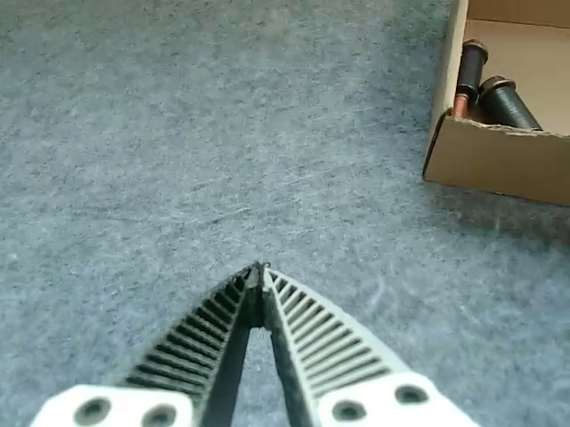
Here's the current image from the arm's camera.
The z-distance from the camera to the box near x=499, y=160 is 190 mm.
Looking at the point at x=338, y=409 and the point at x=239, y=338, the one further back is the point at x=239, y=338.
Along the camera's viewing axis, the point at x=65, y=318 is 198 mm out.
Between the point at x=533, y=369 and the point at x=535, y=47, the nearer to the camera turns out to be the point at x=533, y=369.
